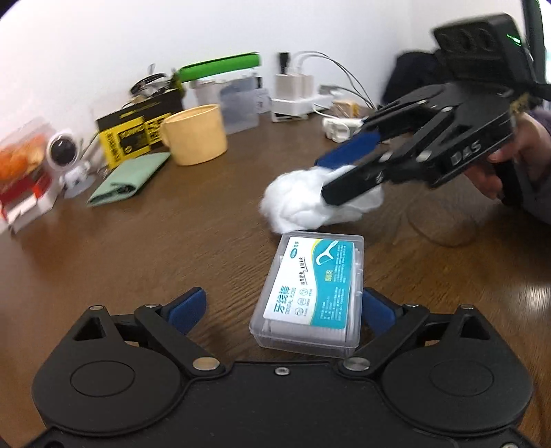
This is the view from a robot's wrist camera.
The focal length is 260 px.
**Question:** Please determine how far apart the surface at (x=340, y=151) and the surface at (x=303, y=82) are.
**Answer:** 38.8cm.

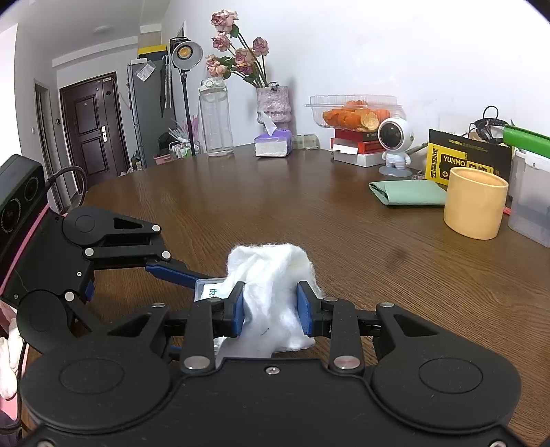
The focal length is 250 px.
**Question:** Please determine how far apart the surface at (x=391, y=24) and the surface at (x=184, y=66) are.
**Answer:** 120.1cm.

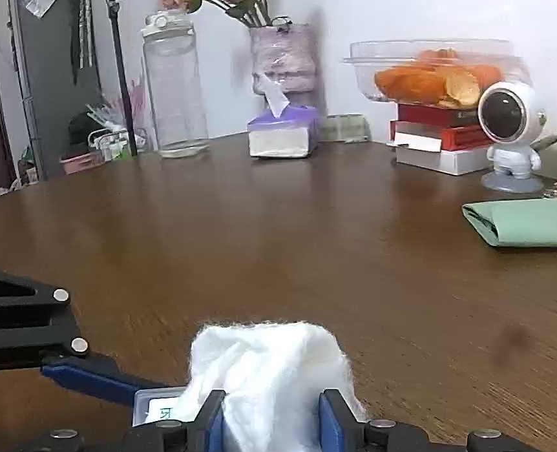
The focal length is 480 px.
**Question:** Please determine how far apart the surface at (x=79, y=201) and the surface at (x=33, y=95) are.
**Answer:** 282.7cm.

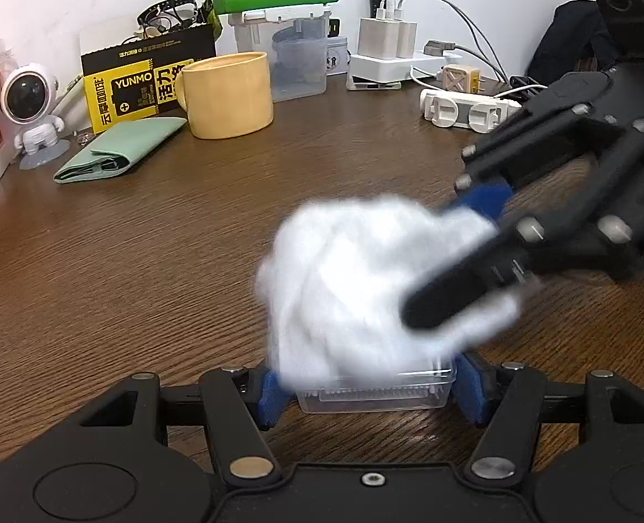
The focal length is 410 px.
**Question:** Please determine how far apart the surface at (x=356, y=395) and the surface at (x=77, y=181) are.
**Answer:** 37.7cm.

